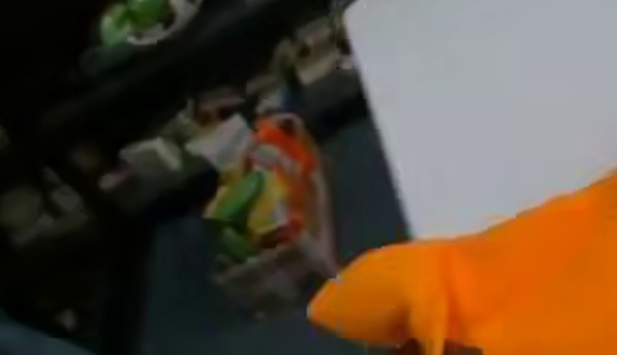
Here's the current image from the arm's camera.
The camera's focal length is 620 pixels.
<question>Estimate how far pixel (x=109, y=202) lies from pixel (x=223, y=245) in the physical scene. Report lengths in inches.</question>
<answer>Around 21.7 inches.</answer>
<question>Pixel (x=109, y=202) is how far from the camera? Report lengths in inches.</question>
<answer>Around 74.2 inches.</answer>
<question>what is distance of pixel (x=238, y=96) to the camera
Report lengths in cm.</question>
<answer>Around 198.7 centimeters.</answer>
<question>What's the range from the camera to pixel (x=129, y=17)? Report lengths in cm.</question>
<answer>Around 161.9 centimeters.</answer>
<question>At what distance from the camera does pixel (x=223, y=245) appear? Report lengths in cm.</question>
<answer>Around 148.8 centimeters.</answer>
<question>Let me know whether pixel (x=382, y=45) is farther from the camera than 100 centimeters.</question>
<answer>No.</answer>
